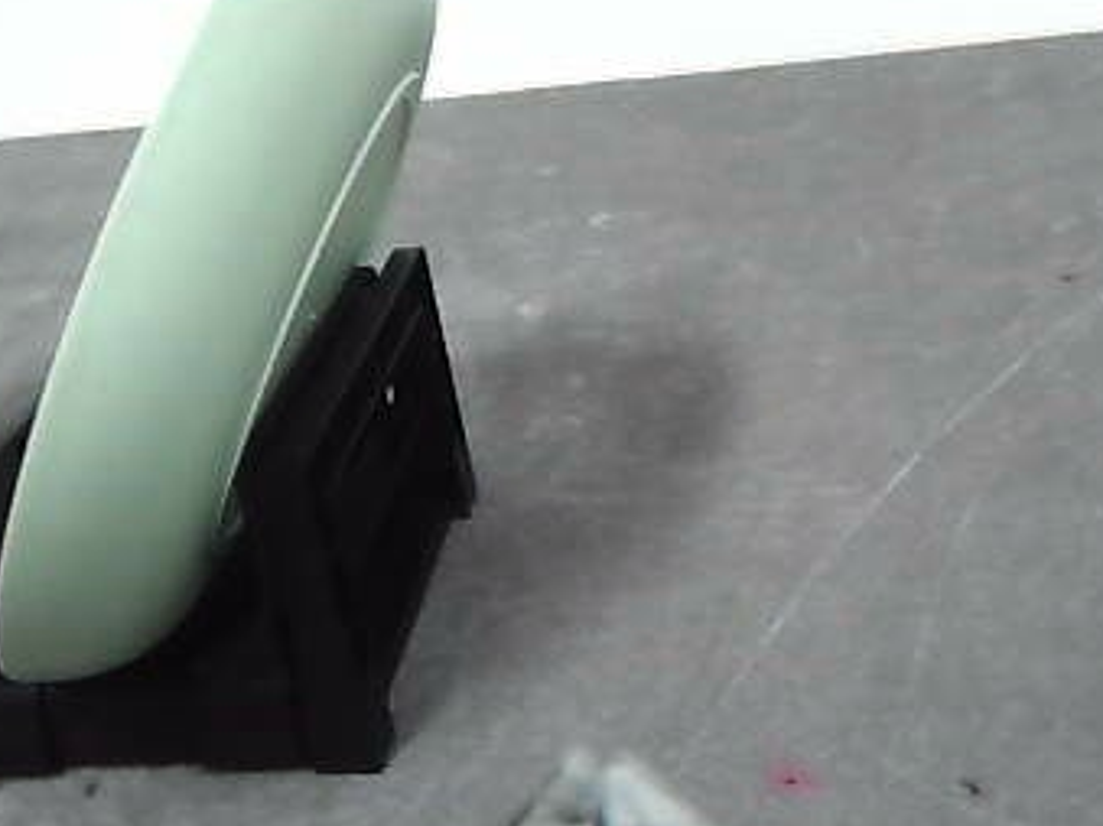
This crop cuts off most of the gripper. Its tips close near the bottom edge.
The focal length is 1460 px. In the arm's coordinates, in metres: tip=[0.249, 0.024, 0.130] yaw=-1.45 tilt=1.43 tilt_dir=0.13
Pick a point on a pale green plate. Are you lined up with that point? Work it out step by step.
Pale green plate: pixel (200, 265)
Where the gripper would land if lowered straight down: below the picture
Offset right in the picture ≈ -0.065 m
Offset up in the picture ≈ 0.129 m
Picture right, in the arm's axes = (cos(yaw), sin(yaw)) = (cos(-1.45), sin(-1.45)) = (0.121, -0.993)
Picture up, in the arm's axes = (-sin(yaw), cos(yaw)) = (0.993, 0.121)
Move = offset right × picture right + offset up × picture up = -0.065 × (0.121, -0.993) + 0.129 × (0.993, 0.121) = (0.120, 0.080) m
Goal = tip + move = (0.249, 0.024) + (0.120, 0.080) = (0.369, 0.104) m
Distance to move = √(0.120² + 0.080²) = 0.144 m
Lined up (within 0.02 m)? 0.144 ≥ 0.02, so no
